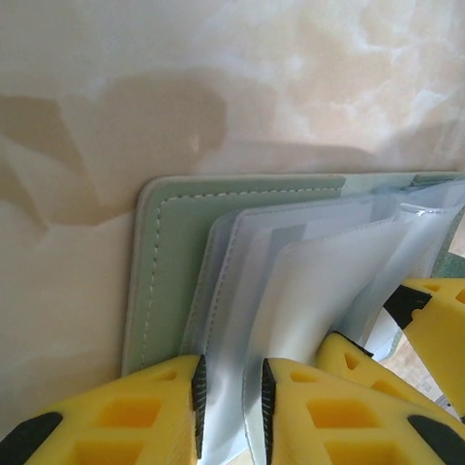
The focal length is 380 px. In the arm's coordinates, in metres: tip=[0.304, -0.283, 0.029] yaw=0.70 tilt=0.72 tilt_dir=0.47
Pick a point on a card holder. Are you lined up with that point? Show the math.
Card holder: at (156, 252)
Spot straight below the gripper: (219, 359)
Gap right in the picture ~ -0.011 m
Gap up in the picture ~ 0.037 m
Picture right, in the arm's axes = (cos(yaw), sin(yaw)) = (cos(0.70), sin(0.70)) = (0.765, 0.644)
Picture up, in the arm's axes = (-sin(yaw), cos(yaw)) = (-0.644, 0.765)
Move = gap right * picture right + gap up * picture up = -0.011 * (0.765, 0.644) + 0.037 * (-0.644, 0.765) = (-0.032, 0.021) m
Goal = tip + move = (0.304, -0.283) + (-0.032, 0.021) = (0.272, -0.262) m
Distance to move = sqrt((-0.032)**2 + 0.021**2) = 0.038 m
Lined up (within 0.02 m)? 0.038 >= 0.02, so no
